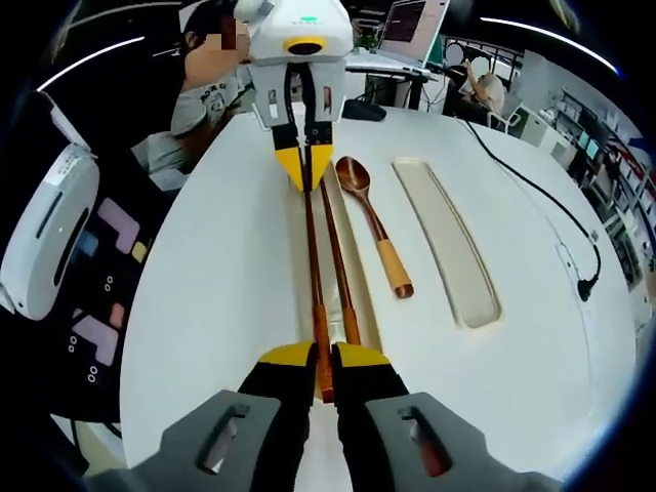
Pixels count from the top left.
In camera coordinates, the wooden spoon at column 375, row 227 has a depth of 20.1 cm.
The distance between the lens and the loose chopstick at column 339, row 256 is 18.2 cm.
Comparing pixel column 311, row 113 with pixel column 339, row 365, the object at greater depth is pixel column 311, row 113.
Between pixel column 461, row 95 and the loose chopstick at column 339, row 256, the distance is 230.3 cm.
Straight-line distance, pixel column 341, row 236 to the wooden spoon at column 375, row 227: 3.3 cm.
From where the picture was taken, pixel column 443, row 363 is about 12.9 cm away.
Seen from the camera, pixel column 228, row 153 lies at a depth of 31.1 cm.
The distance from the camera to pixel column 341, row 236 comes out to 20.1 cm.
